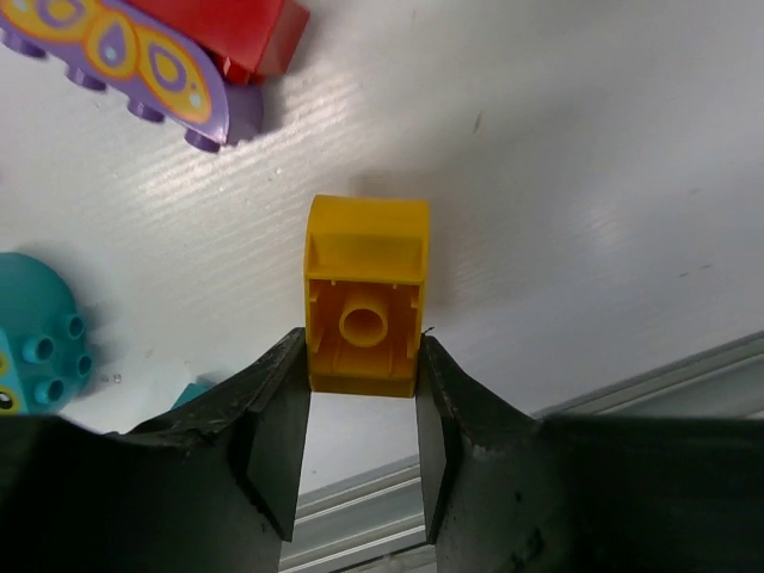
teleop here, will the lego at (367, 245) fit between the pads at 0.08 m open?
Yes
